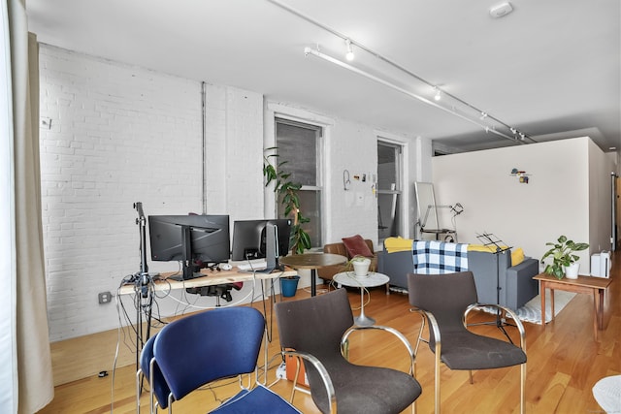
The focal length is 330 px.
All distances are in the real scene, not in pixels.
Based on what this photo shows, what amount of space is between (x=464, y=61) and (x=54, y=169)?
4313 millimetres

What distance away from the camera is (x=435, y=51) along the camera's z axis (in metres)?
3.39

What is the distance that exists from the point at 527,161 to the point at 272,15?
243 inches

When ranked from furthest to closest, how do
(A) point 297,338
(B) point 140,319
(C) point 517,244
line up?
(C) point 517,244
(B) point 140,319
(A) point 297,338

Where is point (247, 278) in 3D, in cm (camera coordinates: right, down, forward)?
(-50, 58, 269)

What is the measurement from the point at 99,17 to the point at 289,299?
3767 millimetres

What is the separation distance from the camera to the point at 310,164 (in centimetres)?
558

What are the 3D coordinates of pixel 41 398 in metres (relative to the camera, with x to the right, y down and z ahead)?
(-1.70, 1.21, 2.11)

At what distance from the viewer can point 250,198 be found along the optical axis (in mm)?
4520

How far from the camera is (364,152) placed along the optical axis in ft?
20.5

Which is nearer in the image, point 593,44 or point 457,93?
point 593,44

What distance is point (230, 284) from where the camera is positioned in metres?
3.25

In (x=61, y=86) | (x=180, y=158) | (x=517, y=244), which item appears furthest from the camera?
(x=517, y=244)

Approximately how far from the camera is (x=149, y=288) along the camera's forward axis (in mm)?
2365

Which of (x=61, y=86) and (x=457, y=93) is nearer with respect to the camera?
(x=61, y=86)

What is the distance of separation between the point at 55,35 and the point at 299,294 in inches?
161

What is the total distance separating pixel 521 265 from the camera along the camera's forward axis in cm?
363

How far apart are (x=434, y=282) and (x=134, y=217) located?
10.3ft

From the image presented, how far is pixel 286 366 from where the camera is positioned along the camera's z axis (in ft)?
8.36

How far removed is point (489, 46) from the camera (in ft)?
10.7

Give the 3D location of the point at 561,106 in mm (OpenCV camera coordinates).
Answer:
(3939, -1585, 5238)

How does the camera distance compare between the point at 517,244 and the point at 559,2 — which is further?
the point at 517,244

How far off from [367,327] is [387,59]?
2824mm
